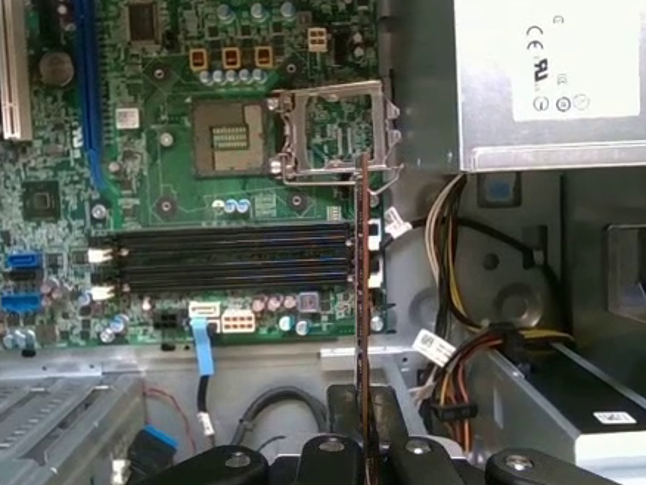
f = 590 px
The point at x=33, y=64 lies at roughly 32.5 cm from the camera.
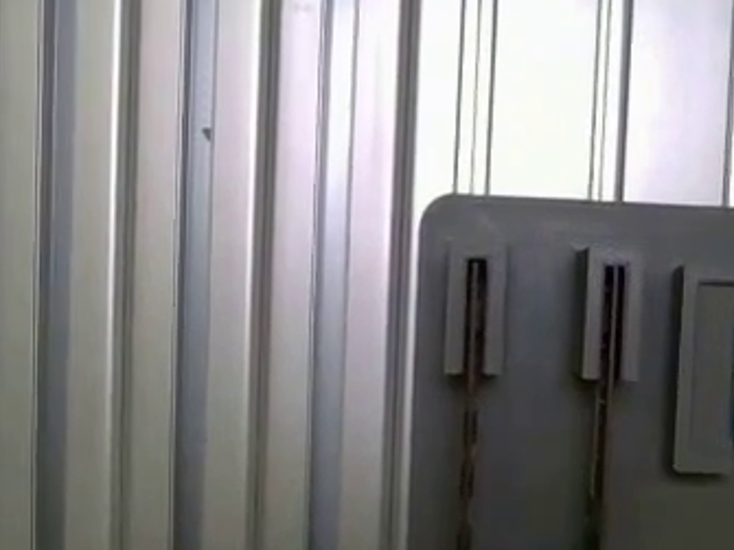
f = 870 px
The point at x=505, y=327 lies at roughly 24.1 cm from the camera.
